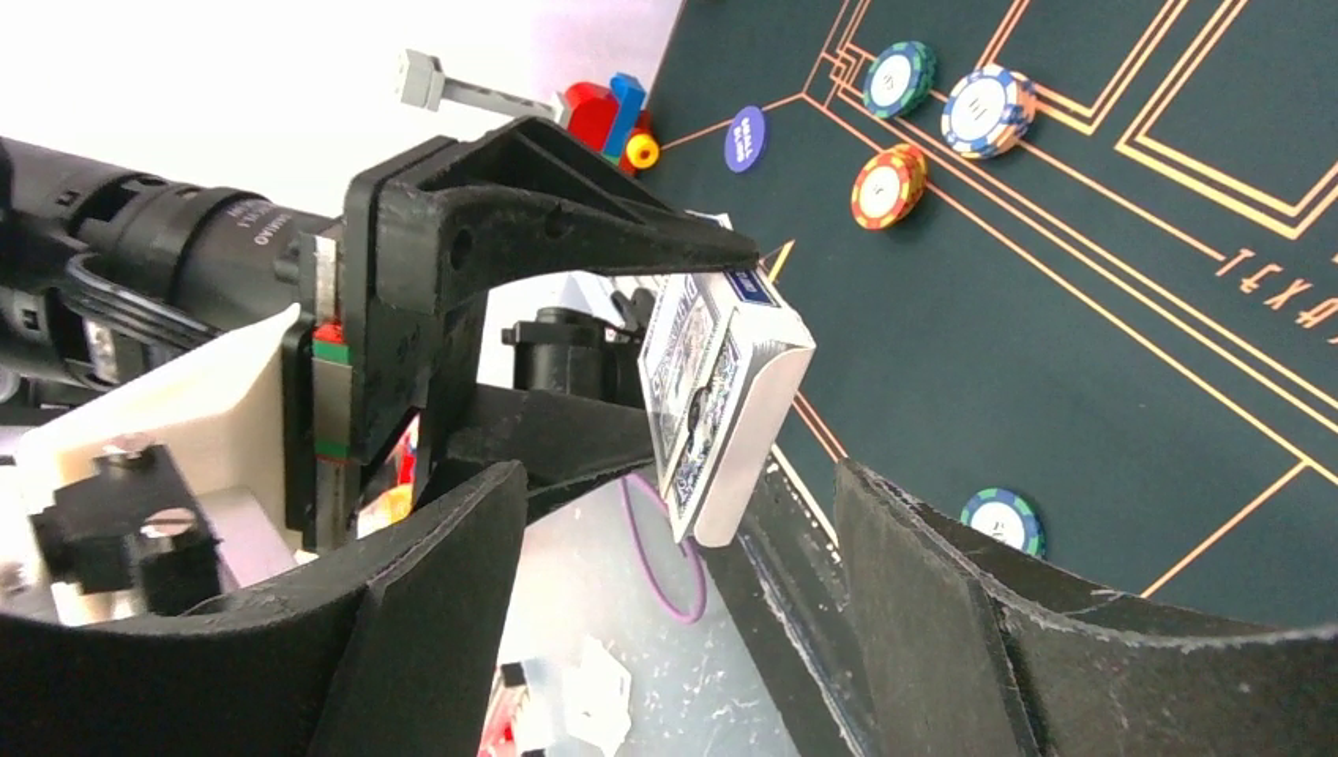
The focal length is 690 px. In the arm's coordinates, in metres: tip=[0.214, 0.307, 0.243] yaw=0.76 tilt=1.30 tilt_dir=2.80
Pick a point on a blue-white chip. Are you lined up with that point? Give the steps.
Blue-white chip: at (996, 513)
Spot straight below the gripper: (672, 508)
Gap right in the image ≈ -0.069 m (as if seen from straight overhead; perspective puts the point's pixel right of the landing spot)
Gap up in the image ≈ 0.005 m
Image right, in the arm's axes = (cos(yaw), sin(yaw)) = (cos(0.76), sin(0.76)) = (0.725, 0.689)
Image up, in the arm's axes = (-sin(yaw), cos(yaw)) = (-0.689, 0.725)
Move = gap right × image right + gap up × image up = -0.069 × (0.725, 0.689) + 0.005 × (-0.689, 0.725) = (-0.053, -0.044) m
New position = tip + move = (0.214, 0.307) + (-0.053, -0.044) = (0.161, 0.263) m
Distance to move = √((-0.053)² + (-0.044)²) = 0.069 m
Lined up (within 0.02 m)? 0.069 ≥ 0.02, so no
